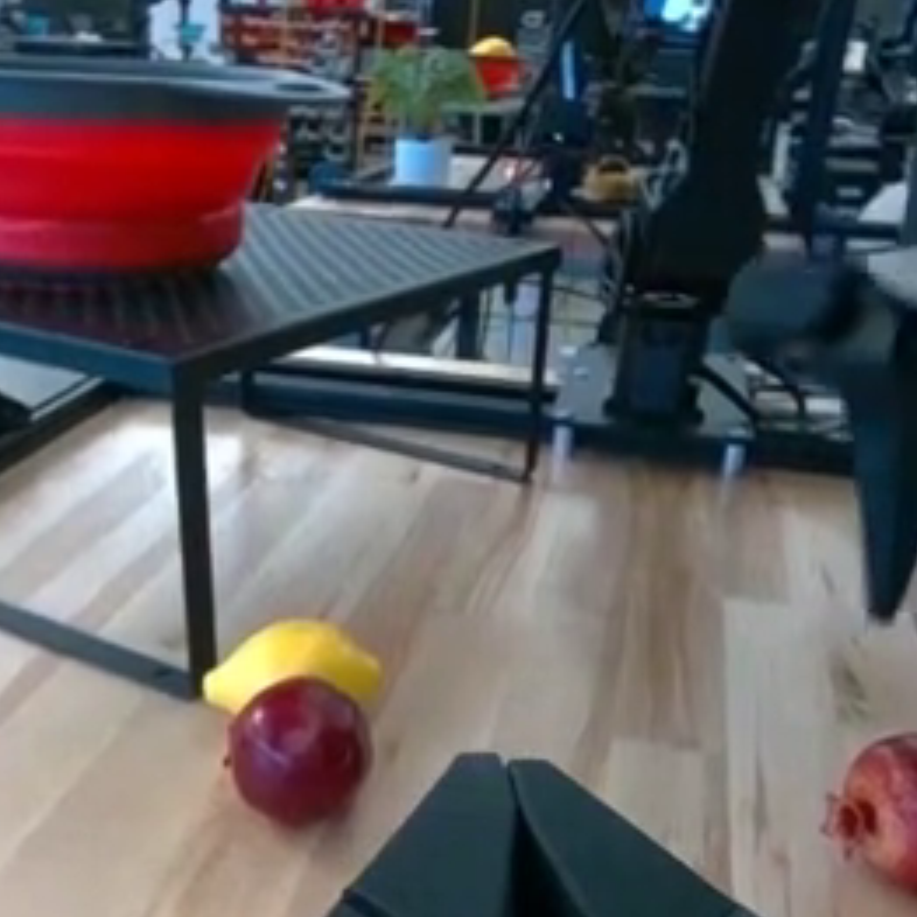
(1) If the red apple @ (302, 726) must leave the photo by the nearest side, which way does it travel, right or left?
Solution: left
(2) Which way must the camera pan, right or left, for the red apple to leave the frame without ever passing the middle?
Solution: right
(3) Should the operator aim the camera further left or right to frame the red bowl @ (68, 162) in the middle?
Solution: left
(4) Rotate the picture 90 degrees anticlockwise: which edge, bottom or top, is the red bowl @ (68, 162) now closer to?
Solution: bottom
